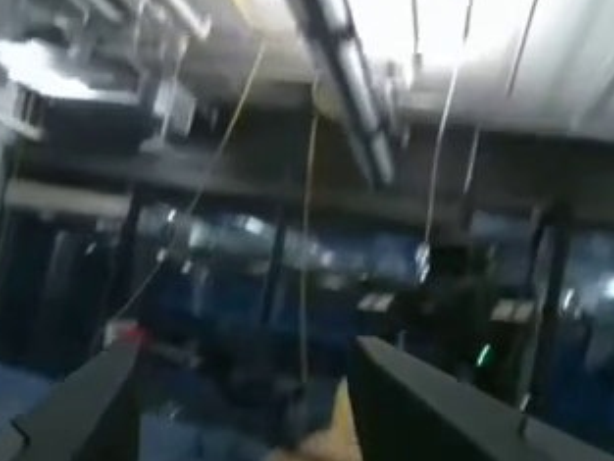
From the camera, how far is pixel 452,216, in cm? 483.2 cm.
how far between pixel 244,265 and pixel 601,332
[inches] 98.9 in.
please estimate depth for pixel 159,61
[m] 4.361 m.
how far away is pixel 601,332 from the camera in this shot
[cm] 472.7 cm.
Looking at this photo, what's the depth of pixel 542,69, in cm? 398.7 cm.
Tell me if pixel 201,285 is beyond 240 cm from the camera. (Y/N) Y.
